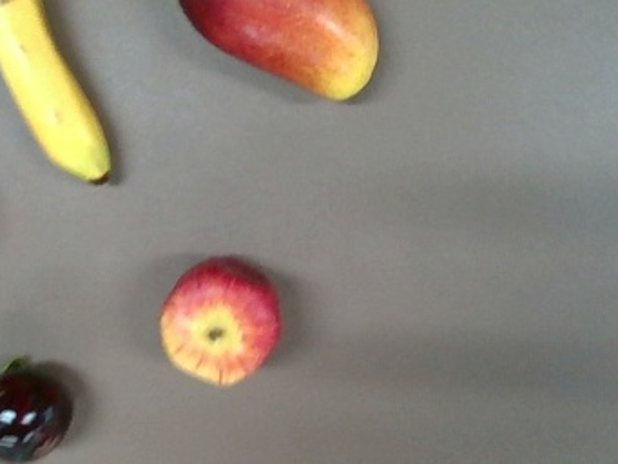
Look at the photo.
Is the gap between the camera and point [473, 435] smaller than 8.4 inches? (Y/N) N
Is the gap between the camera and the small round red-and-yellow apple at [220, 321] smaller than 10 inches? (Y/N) N
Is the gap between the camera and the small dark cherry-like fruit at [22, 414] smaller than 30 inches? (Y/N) Y
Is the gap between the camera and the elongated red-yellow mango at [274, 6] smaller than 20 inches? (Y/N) Y
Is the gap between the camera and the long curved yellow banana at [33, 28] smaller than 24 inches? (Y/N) Y
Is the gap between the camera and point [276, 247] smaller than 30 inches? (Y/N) Y
